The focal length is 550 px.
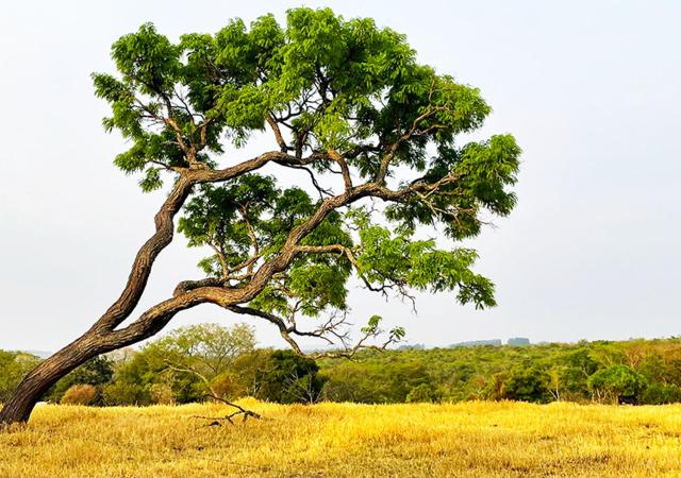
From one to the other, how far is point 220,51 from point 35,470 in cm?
1035

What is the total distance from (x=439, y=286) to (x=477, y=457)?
366cm

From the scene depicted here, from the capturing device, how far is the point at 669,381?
125ft

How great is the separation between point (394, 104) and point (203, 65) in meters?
5.33

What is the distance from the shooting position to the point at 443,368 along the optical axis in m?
67.4

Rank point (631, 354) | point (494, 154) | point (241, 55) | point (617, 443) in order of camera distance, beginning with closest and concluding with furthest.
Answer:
point (617, 443), point (494, 154), point (241, 55), point (631, 354)

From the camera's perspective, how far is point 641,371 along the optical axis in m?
36.1

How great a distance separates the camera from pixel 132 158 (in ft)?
53.0

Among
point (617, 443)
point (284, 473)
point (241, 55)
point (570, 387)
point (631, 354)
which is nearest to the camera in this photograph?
point (284, 473)

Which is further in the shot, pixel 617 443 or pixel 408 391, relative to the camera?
pixel 408 391

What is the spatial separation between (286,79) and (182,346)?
41.9 metres

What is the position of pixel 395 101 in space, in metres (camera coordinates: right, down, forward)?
(1.36, -3.42, 13.69)

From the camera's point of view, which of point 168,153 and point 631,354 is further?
point 631,354

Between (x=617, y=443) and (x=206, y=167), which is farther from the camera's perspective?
(x=206, y=167)

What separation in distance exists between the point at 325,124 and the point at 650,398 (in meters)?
27.2

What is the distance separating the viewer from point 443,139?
1412cm

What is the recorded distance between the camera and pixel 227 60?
46.6 feet

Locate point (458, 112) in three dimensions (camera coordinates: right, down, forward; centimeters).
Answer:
(261, -282, 1224)

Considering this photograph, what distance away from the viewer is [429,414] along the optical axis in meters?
14.4

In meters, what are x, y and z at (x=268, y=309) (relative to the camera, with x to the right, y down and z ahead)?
(-2.04, 2.01, 15.68)

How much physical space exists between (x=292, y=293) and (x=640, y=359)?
38.0m

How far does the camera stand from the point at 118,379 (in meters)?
49.6

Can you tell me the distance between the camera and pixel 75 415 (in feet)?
46.1
